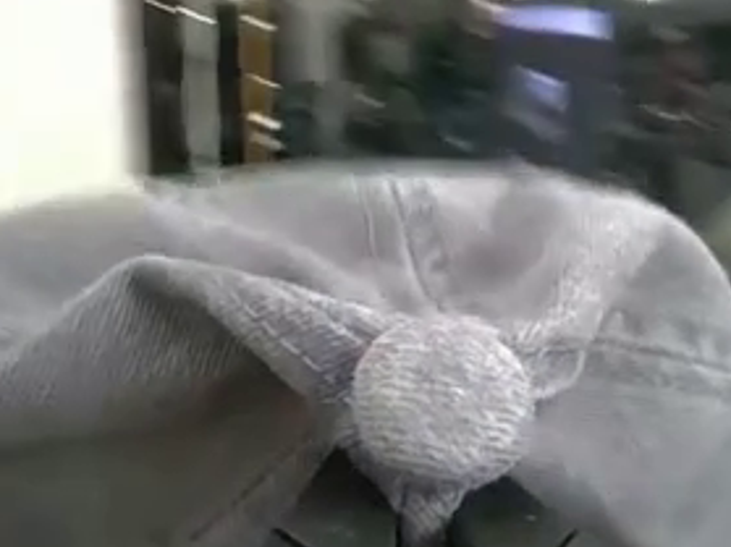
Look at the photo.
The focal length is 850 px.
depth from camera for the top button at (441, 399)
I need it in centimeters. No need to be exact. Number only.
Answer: 9
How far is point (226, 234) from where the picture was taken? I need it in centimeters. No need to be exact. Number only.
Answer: 12
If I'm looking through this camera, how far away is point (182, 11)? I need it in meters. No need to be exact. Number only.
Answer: 3.58
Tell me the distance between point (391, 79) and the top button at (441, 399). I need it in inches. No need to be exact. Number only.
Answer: 141
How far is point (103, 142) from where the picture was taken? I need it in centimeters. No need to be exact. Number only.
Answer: 344
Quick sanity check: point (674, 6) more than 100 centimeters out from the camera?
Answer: Yes
